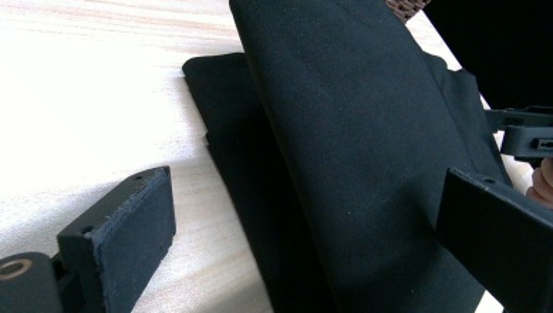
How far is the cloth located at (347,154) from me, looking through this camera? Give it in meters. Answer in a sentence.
The cloth located at (347,154) appears at a camera distance of 0.095m.
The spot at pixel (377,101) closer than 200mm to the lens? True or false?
True.
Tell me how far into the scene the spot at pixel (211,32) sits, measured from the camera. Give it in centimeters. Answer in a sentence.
The estimated depth of the spot at pixel (211,32) from the camera is 16.1cm.
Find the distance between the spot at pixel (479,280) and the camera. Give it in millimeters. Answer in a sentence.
Along the camera's viewing axis, the spot at pixel (479,280) is 81mm out.
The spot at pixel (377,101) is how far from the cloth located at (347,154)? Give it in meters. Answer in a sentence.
Going straight from the cloth located at (347,154) to the spot at pixel (377,101) covers 0.025m.
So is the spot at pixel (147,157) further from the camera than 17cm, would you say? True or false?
False.
